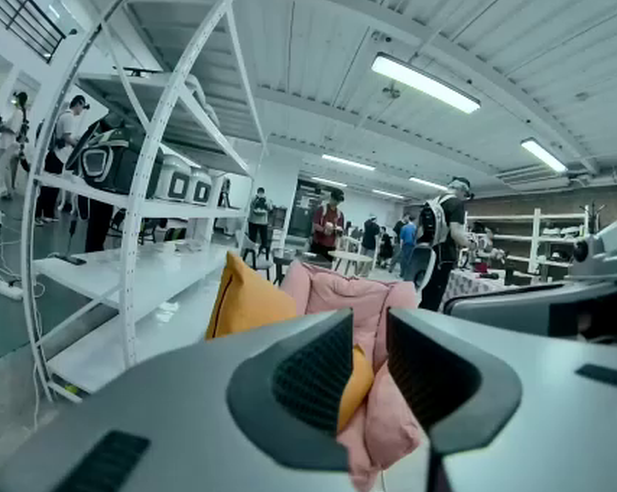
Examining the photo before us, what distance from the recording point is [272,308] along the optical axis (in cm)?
73.7

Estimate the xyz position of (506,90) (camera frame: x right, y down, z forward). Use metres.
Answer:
(1.859, -1.472, 1.184)

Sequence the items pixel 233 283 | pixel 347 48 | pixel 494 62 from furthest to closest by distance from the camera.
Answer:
1. pixel 347 48
2. pixel 494 62
3. pixel 233 283

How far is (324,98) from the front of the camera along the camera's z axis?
2.825 m

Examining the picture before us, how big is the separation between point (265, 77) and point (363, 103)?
1.492 meters

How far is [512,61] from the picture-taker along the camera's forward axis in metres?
0.953

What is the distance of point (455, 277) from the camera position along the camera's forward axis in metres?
1.916

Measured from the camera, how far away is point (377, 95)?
236.7 centimetres

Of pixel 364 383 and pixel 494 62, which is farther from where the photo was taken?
pixel 494 62

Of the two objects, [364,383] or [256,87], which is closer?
[364,383]

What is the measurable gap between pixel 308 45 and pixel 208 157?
160.6cm

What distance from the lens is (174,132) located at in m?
1.215

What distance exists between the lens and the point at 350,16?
1.102 meters

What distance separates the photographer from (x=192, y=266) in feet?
4.825

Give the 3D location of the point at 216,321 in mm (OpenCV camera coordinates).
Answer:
(-255, 208, 607)

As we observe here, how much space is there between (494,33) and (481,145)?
2.381 metres

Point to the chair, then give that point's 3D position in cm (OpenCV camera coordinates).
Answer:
(344,296), at (16.4, 24.2, 103.5)

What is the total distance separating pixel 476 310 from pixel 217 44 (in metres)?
1.416

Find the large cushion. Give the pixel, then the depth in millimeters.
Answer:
[247,305], 645 millimeters
